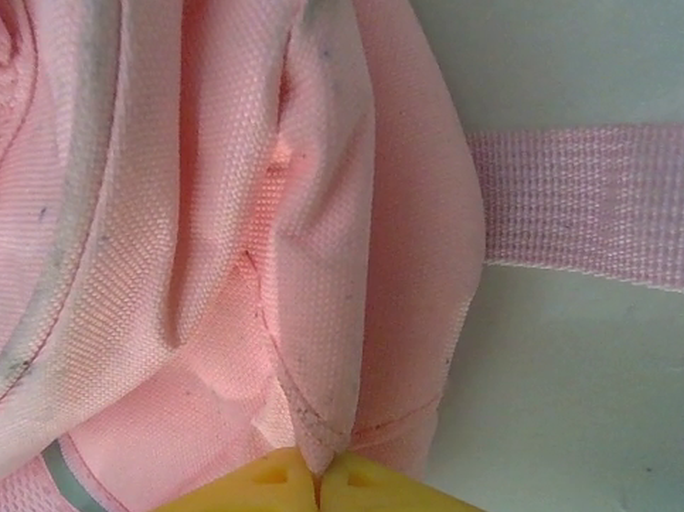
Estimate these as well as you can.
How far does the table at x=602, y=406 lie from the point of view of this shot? Around 10.0 centimeters.
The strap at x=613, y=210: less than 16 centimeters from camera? yes
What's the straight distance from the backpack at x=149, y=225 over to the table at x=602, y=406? Approximately 8.4 centimeters.
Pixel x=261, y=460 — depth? That's 8.4 centimeters.
